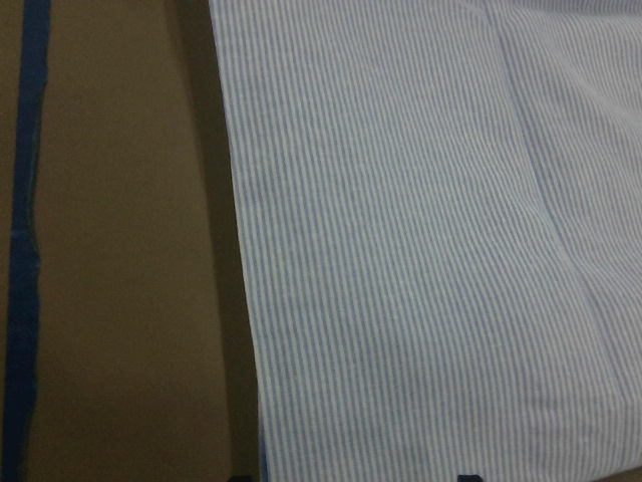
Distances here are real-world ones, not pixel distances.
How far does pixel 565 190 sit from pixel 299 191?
0.395 feet

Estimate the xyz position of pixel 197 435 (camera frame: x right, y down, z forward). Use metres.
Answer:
(-0.043, 0.066, 0.162)

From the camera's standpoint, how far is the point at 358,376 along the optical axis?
16.4cm

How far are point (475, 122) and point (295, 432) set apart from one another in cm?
14.7

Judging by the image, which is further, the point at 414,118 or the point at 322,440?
the point at 414,118

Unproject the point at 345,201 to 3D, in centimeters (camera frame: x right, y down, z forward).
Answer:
(0.9, -1.6, 17.8)

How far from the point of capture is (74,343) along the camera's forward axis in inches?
6.26

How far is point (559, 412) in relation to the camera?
174mm

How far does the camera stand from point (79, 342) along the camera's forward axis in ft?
0.523

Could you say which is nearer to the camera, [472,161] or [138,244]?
[138,244]

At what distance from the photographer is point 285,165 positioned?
0.177m

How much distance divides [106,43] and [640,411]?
0.253 meters

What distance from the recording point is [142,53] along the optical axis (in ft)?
0.612

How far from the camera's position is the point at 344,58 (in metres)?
0.193

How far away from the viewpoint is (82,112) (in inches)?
6.94

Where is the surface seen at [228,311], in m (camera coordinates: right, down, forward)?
(-0.034, 0.025, 0.172)

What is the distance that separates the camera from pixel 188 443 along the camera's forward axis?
16.1cm

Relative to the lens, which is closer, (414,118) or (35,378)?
(35,378)

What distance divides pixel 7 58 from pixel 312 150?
0.120 metres

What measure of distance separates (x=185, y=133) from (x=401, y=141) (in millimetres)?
86

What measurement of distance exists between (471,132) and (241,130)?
0.099 metres
